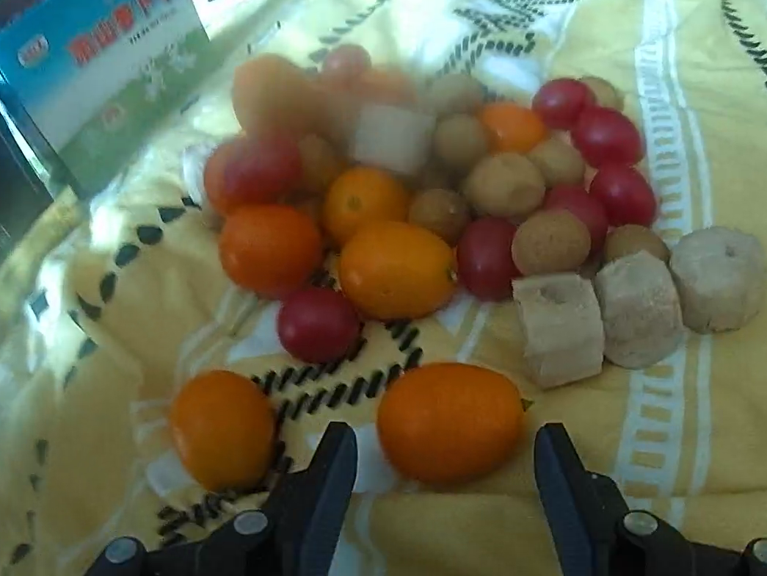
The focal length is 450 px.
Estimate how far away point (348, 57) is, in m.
0.214
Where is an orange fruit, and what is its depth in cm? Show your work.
Position in the image: (451, 424)
Edge pixels: (381, 444), (520, 398)
Size in the image = √((520 − 381)² + (444 − 398)²) = 146 px
Physical size ≈ 4.0 cm
Distance = focal length × physical size ÷ size in the image = 450 × 4.0 ÷ 146 = 12.3 cm
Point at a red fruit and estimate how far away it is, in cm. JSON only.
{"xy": [627, 195], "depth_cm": 15.2}
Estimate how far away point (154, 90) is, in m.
0.266
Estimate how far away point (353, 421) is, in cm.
13.7
